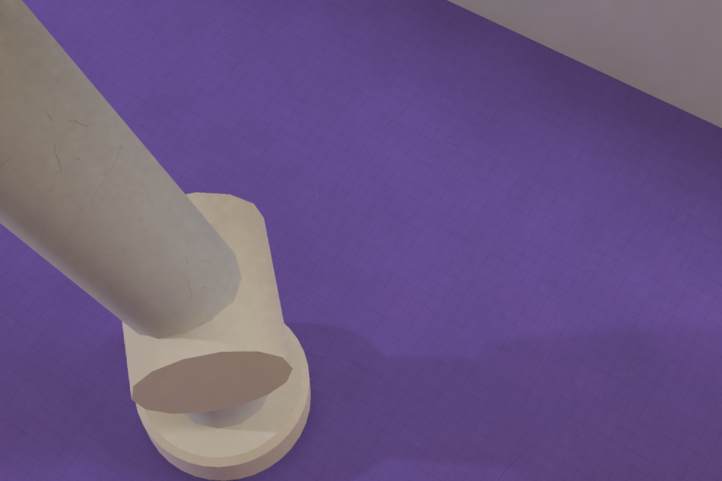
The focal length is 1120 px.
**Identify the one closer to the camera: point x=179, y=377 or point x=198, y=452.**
point x=179, y=377

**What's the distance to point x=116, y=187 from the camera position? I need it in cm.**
38.3 centimetres

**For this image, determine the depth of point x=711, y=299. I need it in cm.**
67.3 centimetres

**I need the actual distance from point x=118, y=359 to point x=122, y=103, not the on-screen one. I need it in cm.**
17.8 centimetres

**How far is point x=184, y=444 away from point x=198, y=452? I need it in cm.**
0.9 centimetres

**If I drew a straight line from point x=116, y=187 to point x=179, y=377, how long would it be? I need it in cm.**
13.2 centimetres

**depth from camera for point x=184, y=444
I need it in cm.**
59.3 centimetres

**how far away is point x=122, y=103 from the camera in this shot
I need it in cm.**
73.1 centimetres

